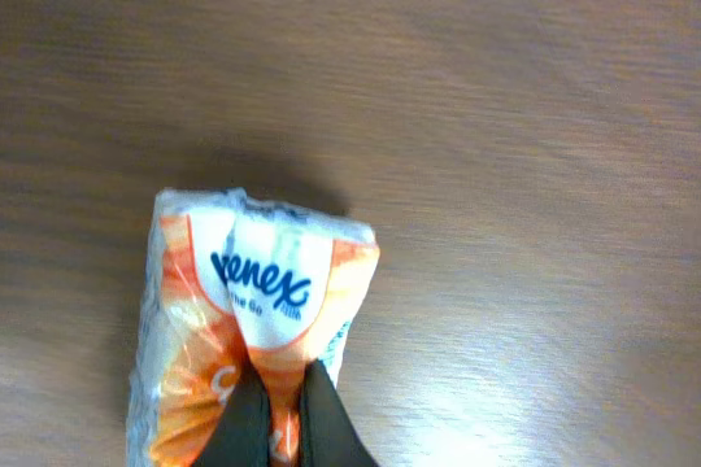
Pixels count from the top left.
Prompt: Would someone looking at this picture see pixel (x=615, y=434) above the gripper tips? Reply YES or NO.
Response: NO

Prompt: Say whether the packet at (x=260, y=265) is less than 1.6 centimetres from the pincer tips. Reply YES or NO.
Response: NO

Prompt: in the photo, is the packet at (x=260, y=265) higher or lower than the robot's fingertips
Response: higher

